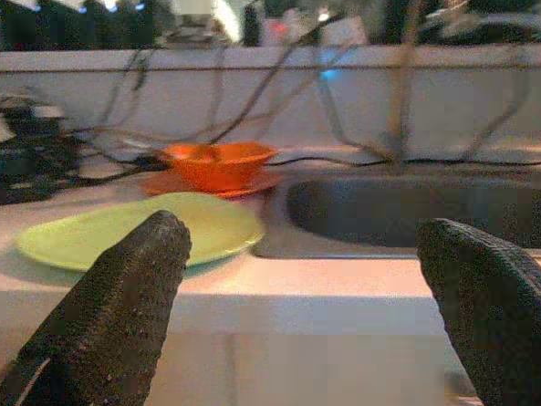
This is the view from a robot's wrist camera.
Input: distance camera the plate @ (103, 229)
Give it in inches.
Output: Maybe 16.0 in.
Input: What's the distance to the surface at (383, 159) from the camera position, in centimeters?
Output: About 74.3 cm from the camera.
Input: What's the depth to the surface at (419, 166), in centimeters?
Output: Estimated at 73.2 cm.
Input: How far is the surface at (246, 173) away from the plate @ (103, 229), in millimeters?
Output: Just about 206 mm.
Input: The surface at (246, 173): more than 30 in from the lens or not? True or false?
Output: false
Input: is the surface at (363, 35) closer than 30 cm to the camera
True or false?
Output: false
